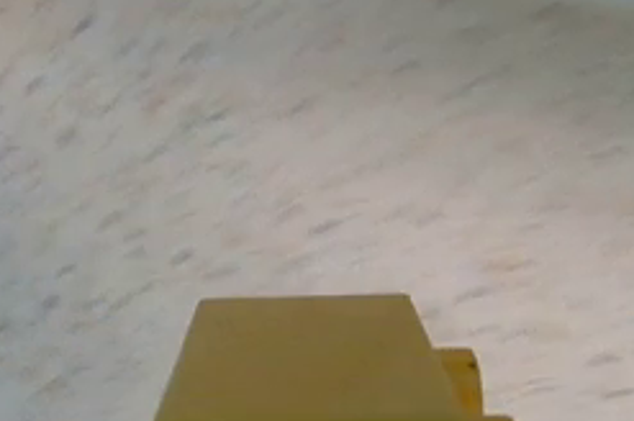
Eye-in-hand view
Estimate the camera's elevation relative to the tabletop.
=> It's 22.1 cm up.
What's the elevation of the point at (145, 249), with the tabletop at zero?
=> Its height is 0.0 cm.
